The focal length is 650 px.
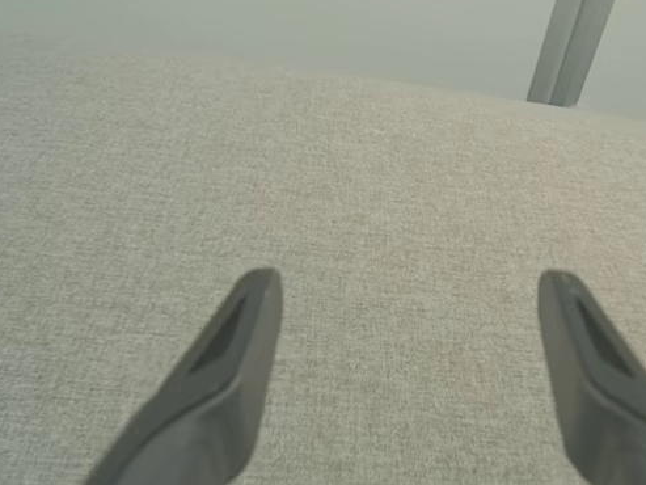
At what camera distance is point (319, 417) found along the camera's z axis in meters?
0.21

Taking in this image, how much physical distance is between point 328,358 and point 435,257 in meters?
0.08

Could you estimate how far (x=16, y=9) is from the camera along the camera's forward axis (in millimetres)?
765

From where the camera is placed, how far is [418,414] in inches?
8.33

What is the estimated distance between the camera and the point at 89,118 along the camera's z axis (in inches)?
13.78

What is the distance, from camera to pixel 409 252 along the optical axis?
0.909 ft

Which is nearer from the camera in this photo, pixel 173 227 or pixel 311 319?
pixel 311 319

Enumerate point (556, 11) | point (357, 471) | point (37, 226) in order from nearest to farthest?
point (357, 471)
point (37, 226)
point (556, 11)

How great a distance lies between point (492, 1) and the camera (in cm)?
72.7

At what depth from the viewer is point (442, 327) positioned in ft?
0.80

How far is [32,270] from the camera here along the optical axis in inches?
9.91

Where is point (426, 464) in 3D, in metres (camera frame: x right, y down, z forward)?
(0.033, 0.070, 0.198)

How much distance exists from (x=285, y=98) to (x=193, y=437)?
34.3 centimetres

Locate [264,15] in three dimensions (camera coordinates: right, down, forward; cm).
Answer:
(-6.6, -26.4, 75.2)

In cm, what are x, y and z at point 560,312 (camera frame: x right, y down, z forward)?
(3.5, 1.0, 9.0)

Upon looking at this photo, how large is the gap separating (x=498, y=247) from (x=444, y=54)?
0.54 m

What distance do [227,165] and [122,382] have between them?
13.7cm

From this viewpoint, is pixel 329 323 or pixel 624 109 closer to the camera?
pixel 329 323

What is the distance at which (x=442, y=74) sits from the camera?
30.61 inches

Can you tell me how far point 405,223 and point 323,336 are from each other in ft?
0.27

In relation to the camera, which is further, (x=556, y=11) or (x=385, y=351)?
(x=556, y=11)

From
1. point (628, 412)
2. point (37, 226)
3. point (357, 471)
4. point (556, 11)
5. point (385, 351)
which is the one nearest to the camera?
point (628, 412)

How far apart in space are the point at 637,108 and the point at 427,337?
70.3 centimetres
